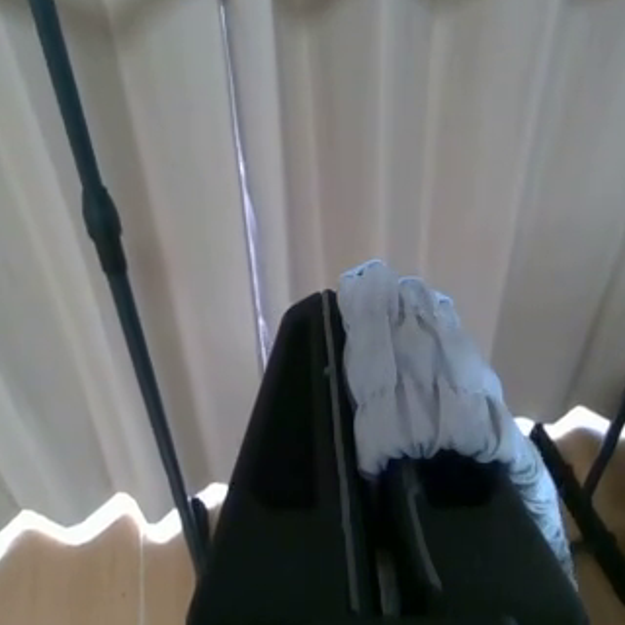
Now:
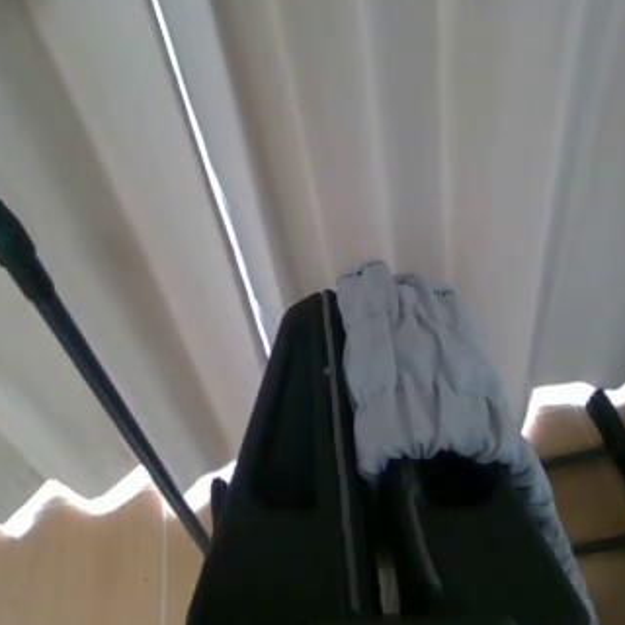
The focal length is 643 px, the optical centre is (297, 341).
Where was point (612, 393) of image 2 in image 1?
[549, 427]
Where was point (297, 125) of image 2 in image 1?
[311, 168]
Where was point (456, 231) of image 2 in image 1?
[428, 267]
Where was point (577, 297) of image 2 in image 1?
[521, 334]
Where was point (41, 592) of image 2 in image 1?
[14, 617]
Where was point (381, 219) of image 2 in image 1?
[373, 250]
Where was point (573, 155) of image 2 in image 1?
[522, 207]
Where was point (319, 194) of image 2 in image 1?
[321, 227]
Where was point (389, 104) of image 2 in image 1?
[389, 153]
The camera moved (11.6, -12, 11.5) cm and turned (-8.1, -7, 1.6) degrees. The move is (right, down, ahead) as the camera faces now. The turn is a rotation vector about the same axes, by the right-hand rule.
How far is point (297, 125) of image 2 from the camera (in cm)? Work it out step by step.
Same point in image 1: (311, 168)
Lens distortion: small
Without the rotation = (311, 168) rotated by (8.1, 7, -1.6) degrees = (387, 62)
Disparity in x = 387 − 297 = 90 px
Pixels from centre = 387 − 297 = 90 px
Depth = (focal length × move right − pixels from centre × move ahead) / disparity = (643 × 11.6 − 90 × 11.5) / 90 = (7458.8 − 1035) / 90 = 6423.8 / 90 = 71.4 cm
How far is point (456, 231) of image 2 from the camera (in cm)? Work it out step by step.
Same point in image 1: (428, 267)
Lens distortion: small
Without the rotation = (428, 267) rotated by (8.1, 7, -1.6) degrees = (514, 163)
Disparity in y = 163 − 231 = -68 px
Pixels from centre = 163 − 341 = -178 px
Depth = (focal length × move down − pixels from centre × move ahead) / disparity = (643 × (-12) − (-178) × 11.5) / (-68) = (-7716 − (-2047)) / (-68) = -5669 / (-68) = 83.4 cm
